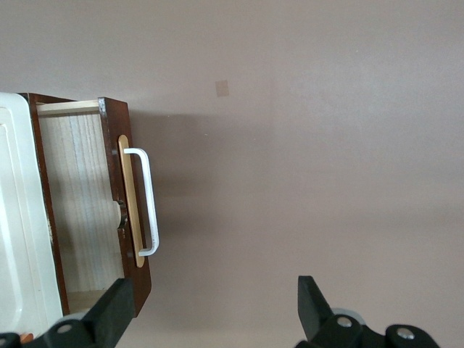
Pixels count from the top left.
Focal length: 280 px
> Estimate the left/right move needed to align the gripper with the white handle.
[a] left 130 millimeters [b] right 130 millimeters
[a]
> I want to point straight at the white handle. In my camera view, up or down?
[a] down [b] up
[b]
